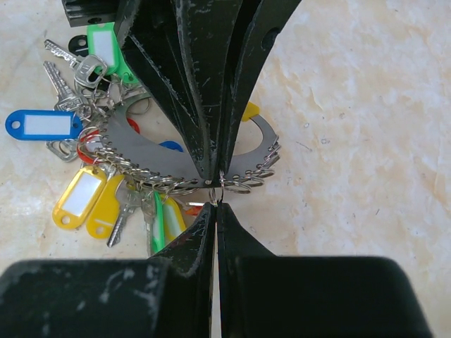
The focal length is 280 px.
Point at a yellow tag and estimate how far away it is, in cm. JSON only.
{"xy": [74, 205], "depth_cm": 19.6}
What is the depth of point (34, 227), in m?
0.188
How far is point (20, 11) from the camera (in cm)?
20.8
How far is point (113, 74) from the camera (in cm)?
21.4
